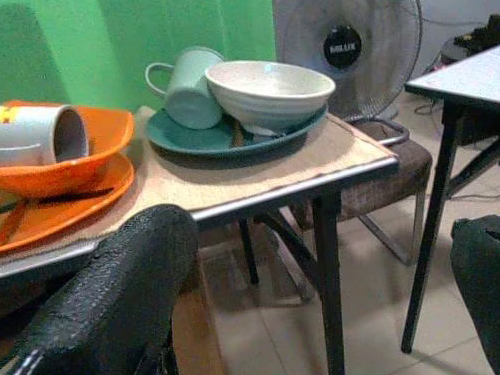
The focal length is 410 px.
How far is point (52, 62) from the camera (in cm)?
52.2
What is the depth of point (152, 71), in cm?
51.5
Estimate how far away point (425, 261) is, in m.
0.819
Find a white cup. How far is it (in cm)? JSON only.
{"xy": [28, 133], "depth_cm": 35.6}
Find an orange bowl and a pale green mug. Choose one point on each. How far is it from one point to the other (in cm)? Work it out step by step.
Orange bowl: pixel (56, 168), depth ~ 33.0 cm
Pale green mug: pixel (188, 88), depth ~ 45.5 cm
Gap across the image ~ 12.4 cm
Depth gap = 45.5 - 33.0 = 12.5 cm
Straight-line distance = sqrt(gap across the image**2 + depth gap**2) = sqrt(12.4**2 + 12.5**2) = 17.6 cm
